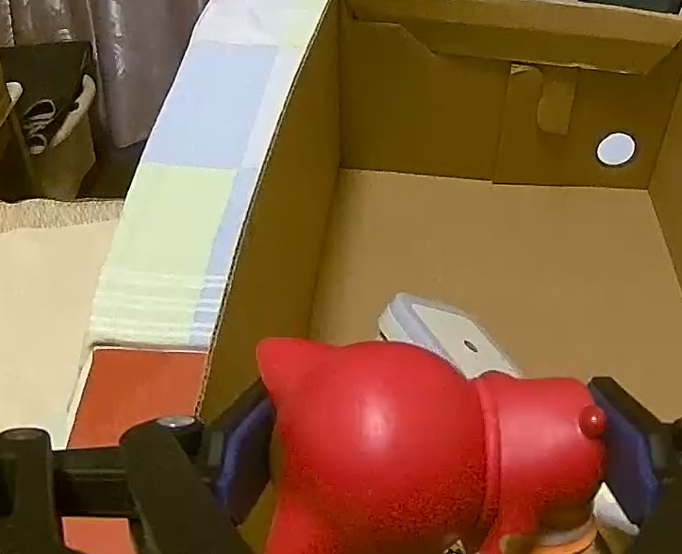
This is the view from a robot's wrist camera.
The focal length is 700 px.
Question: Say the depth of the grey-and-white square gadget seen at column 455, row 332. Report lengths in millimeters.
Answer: Approx. 297 mm

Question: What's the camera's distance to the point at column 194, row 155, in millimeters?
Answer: Approx. 471 mm

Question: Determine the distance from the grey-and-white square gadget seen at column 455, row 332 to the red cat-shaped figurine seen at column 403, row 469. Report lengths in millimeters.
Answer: Approx. 186 mm

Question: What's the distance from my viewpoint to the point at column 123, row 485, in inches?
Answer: Approx. 3.8 in

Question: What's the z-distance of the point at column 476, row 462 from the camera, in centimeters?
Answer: Approx. 12.0 cm

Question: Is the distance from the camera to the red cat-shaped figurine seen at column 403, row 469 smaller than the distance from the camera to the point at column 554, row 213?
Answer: Yes

